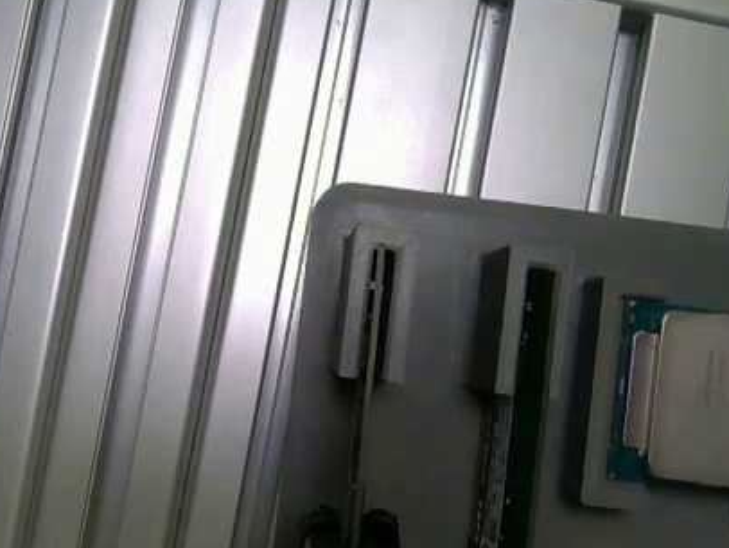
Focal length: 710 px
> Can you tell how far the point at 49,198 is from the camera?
0.181 m
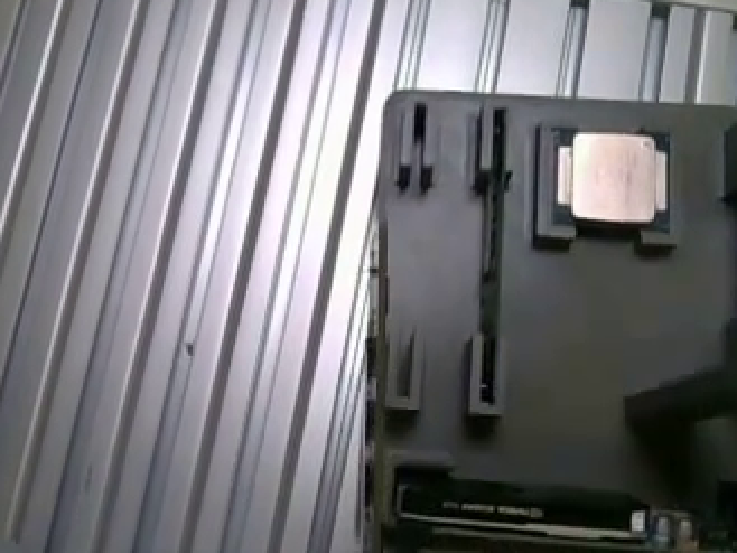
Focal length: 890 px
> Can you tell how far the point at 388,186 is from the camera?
0.425 m
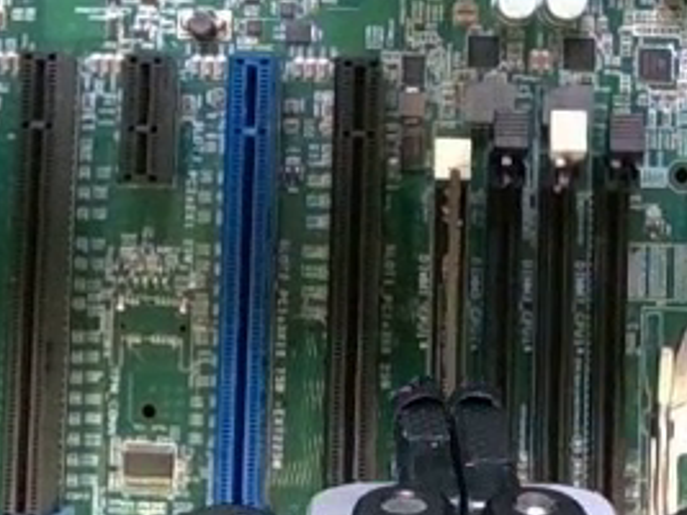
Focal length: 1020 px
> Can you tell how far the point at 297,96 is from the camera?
0.198 m
